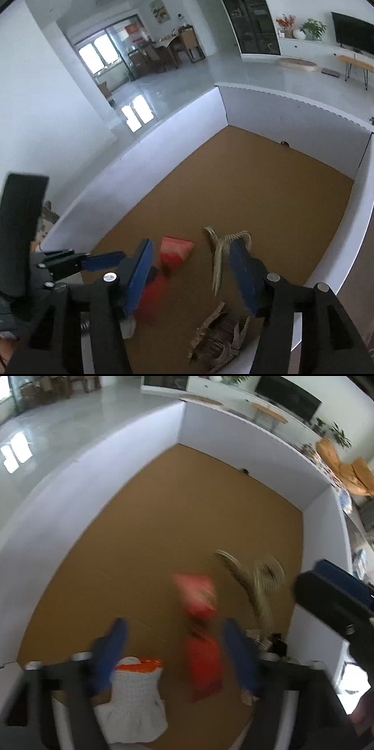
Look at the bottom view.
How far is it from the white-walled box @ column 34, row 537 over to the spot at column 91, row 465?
My estimate is 0.093m.
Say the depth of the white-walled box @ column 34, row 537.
About 0.116m from the camera.
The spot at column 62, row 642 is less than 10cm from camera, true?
No.
